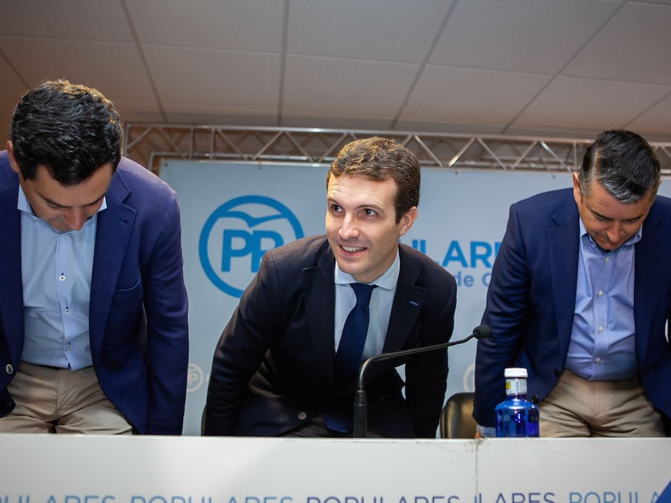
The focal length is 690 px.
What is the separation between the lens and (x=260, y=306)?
1925mm

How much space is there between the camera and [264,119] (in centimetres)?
520

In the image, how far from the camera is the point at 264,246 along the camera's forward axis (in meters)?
4.55

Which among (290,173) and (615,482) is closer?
(615,482)

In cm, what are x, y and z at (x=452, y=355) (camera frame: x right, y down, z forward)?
(74, 67, 437)

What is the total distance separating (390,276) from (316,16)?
229 centimetres

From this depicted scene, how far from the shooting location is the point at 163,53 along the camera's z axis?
421 centimetres

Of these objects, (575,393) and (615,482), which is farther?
(575,393)

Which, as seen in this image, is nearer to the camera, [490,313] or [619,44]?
[490,313]

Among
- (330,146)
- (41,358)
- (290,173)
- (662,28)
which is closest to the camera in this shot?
(41,358)

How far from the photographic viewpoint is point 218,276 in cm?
448

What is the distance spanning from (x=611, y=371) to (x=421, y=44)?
2.56 meters

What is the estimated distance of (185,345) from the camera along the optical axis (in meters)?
1.87

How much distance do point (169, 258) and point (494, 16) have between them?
8.61 feet

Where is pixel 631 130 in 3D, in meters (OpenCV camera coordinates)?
(2.30, -0.94, 5.28)

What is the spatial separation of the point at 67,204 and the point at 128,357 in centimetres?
50

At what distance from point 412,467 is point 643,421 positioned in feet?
3.68

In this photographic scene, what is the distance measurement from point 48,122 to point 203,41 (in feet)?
9.00

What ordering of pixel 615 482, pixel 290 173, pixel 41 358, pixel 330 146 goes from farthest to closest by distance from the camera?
1. pixel 330 146
2. pixel 290 173
3. pixel 41 358
4. pixel 615 482

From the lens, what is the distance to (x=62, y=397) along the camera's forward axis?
5.94ft

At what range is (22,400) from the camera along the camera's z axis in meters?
1.81

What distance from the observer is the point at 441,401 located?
215 cm

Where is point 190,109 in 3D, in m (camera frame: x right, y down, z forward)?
(-1.05, -1.03, 5.01)
